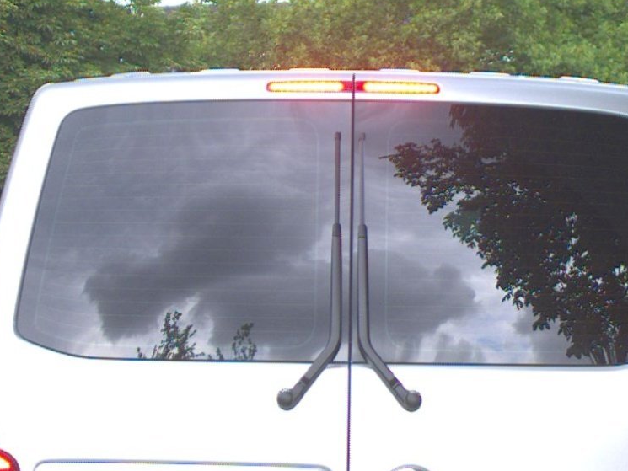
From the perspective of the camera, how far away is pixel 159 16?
4984 centimetres

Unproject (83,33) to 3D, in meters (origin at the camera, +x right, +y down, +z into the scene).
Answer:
(-3.88, -3.38, 48.70)

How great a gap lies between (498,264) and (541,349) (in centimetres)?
21

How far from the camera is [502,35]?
260 feet

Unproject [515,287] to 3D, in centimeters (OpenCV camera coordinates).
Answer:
(42, 11, 609)

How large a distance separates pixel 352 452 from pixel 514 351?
1.34 feet

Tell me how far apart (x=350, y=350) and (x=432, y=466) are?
1.03 ft

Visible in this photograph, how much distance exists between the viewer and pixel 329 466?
614 cm

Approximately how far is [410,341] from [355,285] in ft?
0.55

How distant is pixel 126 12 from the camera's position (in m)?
51.9

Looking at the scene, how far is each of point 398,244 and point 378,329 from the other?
20 cm

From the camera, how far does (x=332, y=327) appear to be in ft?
20.2

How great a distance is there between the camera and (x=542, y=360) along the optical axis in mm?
6159

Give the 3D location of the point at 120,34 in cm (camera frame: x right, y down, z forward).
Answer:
(-331, -342, 4955)

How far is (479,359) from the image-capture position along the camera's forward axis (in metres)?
6.16

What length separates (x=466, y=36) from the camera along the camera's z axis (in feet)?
261

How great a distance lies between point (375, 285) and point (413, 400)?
26 centimetres

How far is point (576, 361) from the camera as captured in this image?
6123 mm
